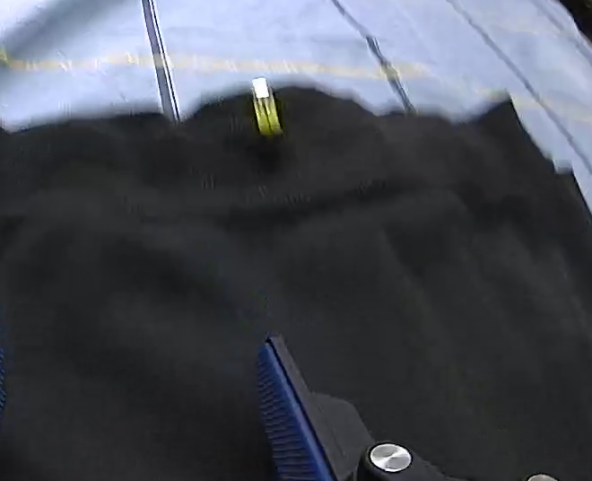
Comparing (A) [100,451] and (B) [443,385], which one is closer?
(A) [100,451]

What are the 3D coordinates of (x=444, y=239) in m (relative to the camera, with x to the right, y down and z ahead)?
(0.056, 0.000, 0.202)

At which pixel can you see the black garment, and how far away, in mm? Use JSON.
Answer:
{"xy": [399, 244], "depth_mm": 194}

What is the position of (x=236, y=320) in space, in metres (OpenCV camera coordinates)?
(-0.017, 0.023, 0.160)

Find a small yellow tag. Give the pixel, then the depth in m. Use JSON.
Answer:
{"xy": [266, 118], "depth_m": 0.213}

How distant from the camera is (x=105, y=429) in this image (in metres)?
0.13

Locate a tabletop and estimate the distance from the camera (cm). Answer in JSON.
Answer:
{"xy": [40, 4], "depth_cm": 30.0}

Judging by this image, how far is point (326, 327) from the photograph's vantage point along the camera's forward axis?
0.17m

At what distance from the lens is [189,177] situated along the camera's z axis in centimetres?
19.3

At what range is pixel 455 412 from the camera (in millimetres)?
157

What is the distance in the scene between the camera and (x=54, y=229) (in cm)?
16.0

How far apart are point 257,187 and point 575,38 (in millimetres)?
561

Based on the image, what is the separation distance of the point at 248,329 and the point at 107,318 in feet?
0.13

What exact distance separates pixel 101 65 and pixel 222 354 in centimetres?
21.3

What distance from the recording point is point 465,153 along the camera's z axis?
0.785 ft

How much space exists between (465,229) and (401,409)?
8.5 cm

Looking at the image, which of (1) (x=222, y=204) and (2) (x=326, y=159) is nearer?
(1) (x=222, y=204)

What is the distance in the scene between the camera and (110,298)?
152 mm

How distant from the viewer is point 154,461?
0.13 metres

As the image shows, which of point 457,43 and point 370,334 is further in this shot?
point 457,43
